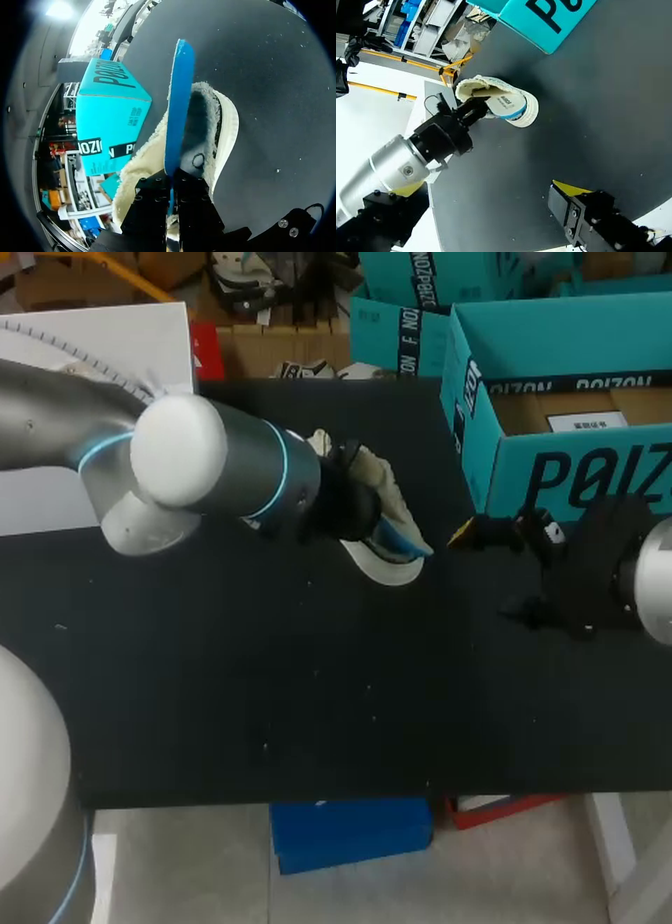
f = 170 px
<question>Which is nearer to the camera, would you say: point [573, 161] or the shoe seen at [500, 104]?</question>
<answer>The nearer one is point [573, 161].</answer>
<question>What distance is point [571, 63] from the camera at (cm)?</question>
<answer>Close to 29.1cm.</answer>
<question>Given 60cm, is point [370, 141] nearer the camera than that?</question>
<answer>nope</answer>
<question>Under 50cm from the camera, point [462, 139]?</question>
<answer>yep</answer>
